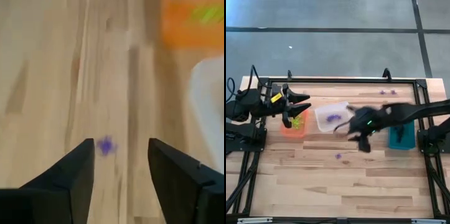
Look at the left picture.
[request] Robot self-check: advance 0.4 m in gripper direction; still short of the spider located at x=106, y=146? Return a boolean.
[reply] False
[request] How far must I translate sideways so my jaws align with the spider located at x=106, y=146?
[reply] 0.010 m to the left
[request] From the wrist camera's point of view, how high or low is the spider located at x=106, y=146 relative to the gripper's aim?
[reply] 0.103 m down
